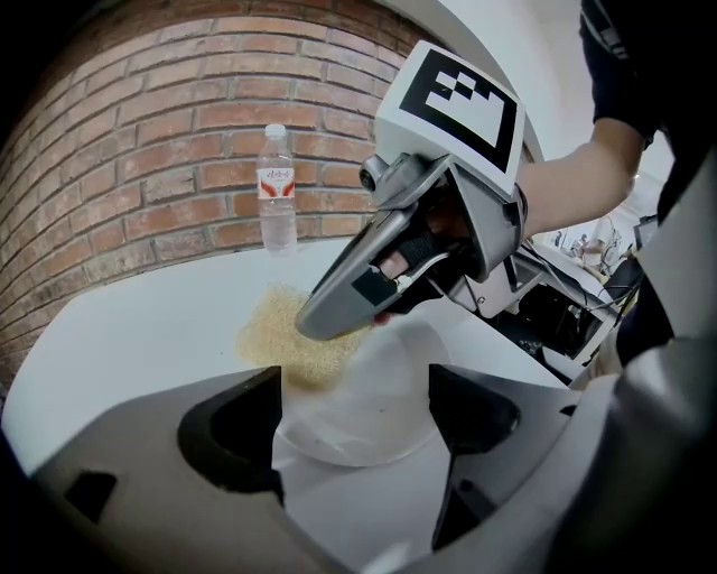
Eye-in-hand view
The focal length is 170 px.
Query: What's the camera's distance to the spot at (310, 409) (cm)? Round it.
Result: 9 centimeters.
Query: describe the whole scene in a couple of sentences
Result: A white table stands by a red brick wall, with a clear plastic bottle, a fuzzy yellowish item and a white dish on it. Someone in dark short sleeves reaches in from the right with a grey handheld gripper, and the jaws of the gripper carrying the camera fill the bottom of the view. Cables and other equipment are visible in the background on the right.
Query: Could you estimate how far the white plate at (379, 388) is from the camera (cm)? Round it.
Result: 11 centimeters.
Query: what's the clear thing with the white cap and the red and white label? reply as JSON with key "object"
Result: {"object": "water bottle"}
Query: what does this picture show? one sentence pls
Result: A person is using a handheld gripper with a black and white marker on it over a white table, next to a yellowish sponge-like item and a white dish.
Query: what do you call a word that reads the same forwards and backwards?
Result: It's called a palindrome.
